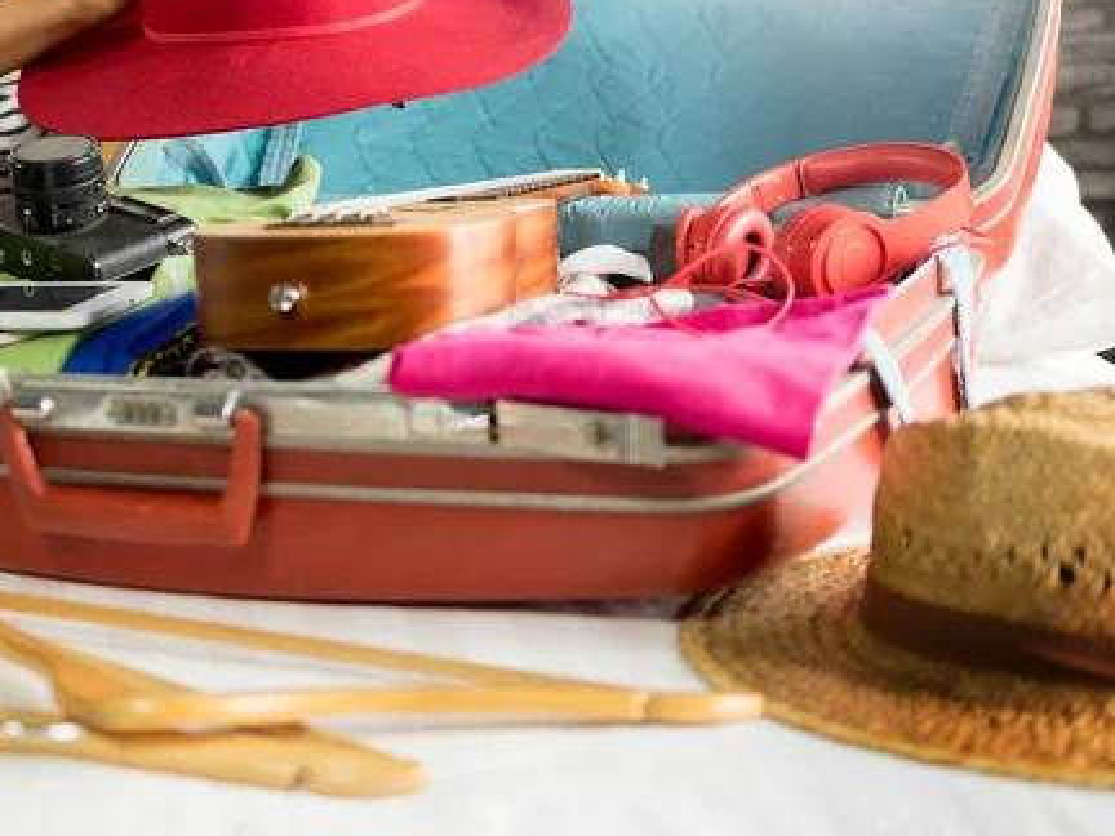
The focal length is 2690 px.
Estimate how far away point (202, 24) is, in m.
1.699
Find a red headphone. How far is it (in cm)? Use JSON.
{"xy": [827, 225], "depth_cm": 155.1}
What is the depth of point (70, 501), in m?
1.481
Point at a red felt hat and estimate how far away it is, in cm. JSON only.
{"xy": [308, 3], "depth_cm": 167.5}
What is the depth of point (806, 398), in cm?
132.7
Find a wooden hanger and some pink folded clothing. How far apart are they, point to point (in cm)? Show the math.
Wooden hanger: at (341, 703), depth ~ 129.4 cm
Pink folded clothing: at (664, 367), depth ~ 134.8 cm
Offset across the image ~ 22.8 cm
Depth offset = 134.8 - 129.4 = 5.4 cm
Straight-line distance = sqrt(offset across the image**2 + depth offset**2) = sqrt(22.8**2 + 5.4**2) = 23.4 cm
